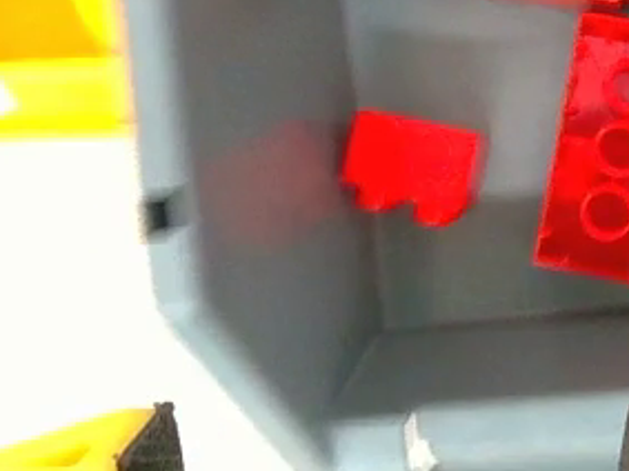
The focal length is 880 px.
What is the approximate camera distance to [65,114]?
249mm

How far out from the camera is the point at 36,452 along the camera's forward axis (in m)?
0.084

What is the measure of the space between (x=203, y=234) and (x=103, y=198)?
14.0 cm

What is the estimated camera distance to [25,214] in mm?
292

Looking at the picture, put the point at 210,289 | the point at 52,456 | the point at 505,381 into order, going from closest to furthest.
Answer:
1. the point at 52,456
2. the point at 210,289
3. the point at 505,381

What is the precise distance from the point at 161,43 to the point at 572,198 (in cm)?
11.7

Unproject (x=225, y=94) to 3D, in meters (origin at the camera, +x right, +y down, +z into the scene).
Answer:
(-0.017, -0.027, 0.165)

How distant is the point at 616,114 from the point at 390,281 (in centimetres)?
8.1

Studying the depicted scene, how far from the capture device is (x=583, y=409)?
185 mm

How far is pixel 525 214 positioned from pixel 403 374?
0.059 metres

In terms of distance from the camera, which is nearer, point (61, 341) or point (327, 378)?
point (327, 378)

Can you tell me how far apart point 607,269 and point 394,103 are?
3.02 inches

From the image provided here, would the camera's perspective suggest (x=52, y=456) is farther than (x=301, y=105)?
No

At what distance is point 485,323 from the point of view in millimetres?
243

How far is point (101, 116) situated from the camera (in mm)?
248

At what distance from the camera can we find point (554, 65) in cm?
23.5

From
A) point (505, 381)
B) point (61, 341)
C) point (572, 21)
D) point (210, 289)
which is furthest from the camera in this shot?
point (61, 341)

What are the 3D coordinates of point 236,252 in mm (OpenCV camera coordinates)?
(-14, 3, 163)

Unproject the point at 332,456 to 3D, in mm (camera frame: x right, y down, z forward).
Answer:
(4, 47, 197)

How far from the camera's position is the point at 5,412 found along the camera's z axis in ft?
0.987

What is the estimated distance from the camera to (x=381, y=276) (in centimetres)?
25.4

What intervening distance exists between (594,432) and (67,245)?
0.578ft

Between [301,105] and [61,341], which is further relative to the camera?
[61,341]
